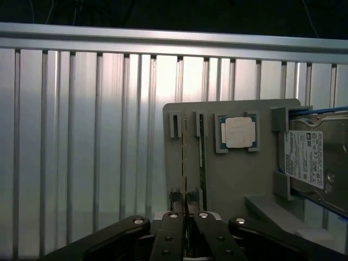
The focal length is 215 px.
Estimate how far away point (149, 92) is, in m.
0.319
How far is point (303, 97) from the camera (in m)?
0.324
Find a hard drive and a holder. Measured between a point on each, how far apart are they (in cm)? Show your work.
Hard drive: pixel (310, 163), depth ~ 23.8 cm
Holder: pixel (233, 179), depth ~ 31.5 cm
Offset across the image ~ 7.4 cm
Depth offset = 31.5 - 23.8 = 7.7 cm
Total distance = sqrt(offset across the image**2 + depth offset**2) = sqrt(7.4**2 + 7.7**2) = 10.7 cm
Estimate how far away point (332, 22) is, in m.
1.188
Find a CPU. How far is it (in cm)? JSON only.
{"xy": [238, 134], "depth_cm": 30.0}
